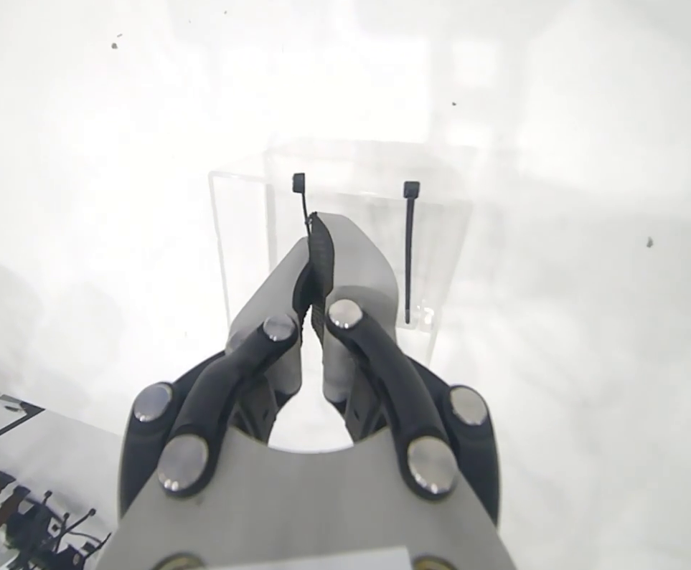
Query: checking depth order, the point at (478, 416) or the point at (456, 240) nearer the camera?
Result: point at (478, 416)
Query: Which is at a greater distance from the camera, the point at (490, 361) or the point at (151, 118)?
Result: point at (490, 361)
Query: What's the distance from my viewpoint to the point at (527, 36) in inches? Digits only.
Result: 4.0
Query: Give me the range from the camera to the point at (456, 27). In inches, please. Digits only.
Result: 4.0
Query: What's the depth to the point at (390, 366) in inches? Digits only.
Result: 3.1
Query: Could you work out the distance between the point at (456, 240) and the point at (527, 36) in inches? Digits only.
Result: 3.1
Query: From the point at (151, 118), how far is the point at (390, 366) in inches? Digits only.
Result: 6.3
